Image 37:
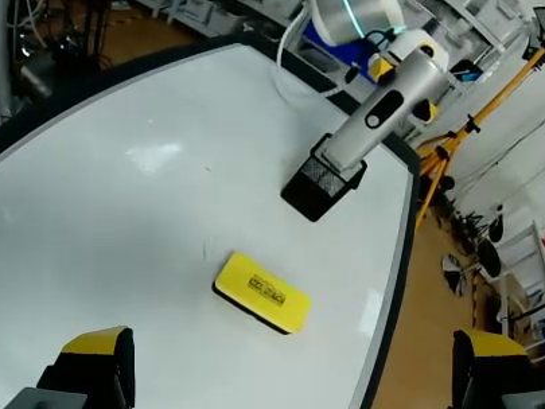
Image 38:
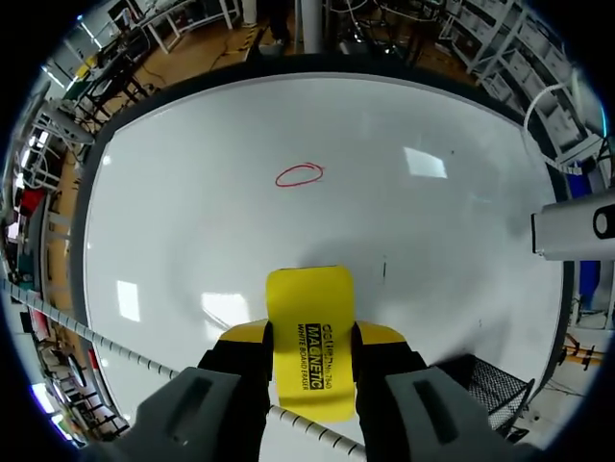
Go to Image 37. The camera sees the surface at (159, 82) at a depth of 18.3 in.
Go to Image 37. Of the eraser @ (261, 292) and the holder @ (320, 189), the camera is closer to the eraser.
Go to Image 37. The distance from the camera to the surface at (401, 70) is 10.3 in.
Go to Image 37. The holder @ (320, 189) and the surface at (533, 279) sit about 149.5 in from each other.
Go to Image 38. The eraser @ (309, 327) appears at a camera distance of 3.9 in.
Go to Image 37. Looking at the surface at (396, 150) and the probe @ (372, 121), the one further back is the surface at (396, 150).
